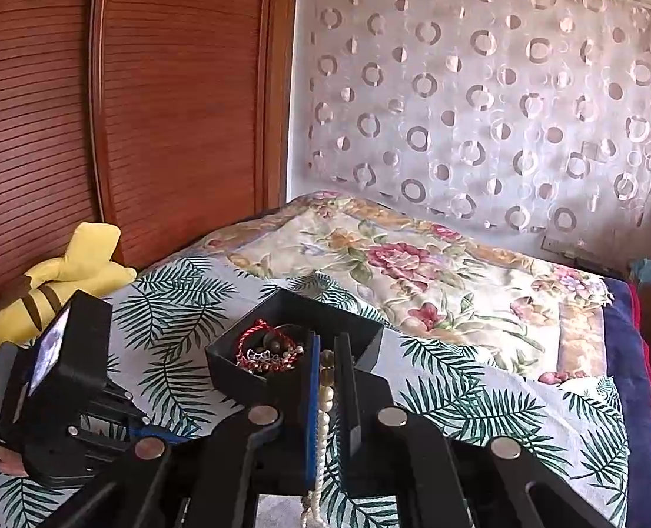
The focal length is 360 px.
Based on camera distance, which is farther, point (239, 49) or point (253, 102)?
point (253, 102)

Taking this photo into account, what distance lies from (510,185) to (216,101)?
1609mm

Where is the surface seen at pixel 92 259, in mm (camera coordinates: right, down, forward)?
(-497, -8, 659)

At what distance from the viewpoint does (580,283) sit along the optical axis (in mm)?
1122

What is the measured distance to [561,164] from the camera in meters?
1.636

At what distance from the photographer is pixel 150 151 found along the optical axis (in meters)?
0.984

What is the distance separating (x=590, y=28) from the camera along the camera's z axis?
1.212 metres

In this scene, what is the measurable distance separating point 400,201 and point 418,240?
0.913m

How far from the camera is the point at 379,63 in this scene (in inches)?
75.81

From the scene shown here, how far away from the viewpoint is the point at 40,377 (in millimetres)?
153

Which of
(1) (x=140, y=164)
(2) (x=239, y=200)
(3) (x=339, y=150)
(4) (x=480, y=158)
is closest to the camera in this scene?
(1) (x=140, y=164)

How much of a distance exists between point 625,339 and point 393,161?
5.486 feet

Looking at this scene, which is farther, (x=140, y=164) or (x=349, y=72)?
(x=349, y=72)

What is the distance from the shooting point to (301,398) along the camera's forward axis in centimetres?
9.1

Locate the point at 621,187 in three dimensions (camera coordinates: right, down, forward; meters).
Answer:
(1.620, -0.406, 1.460)

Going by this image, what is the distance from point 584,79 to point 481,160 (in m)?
0.802

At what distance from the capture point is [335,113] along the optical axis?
2.208 meters

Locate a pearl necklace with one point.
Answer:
(322, 424)
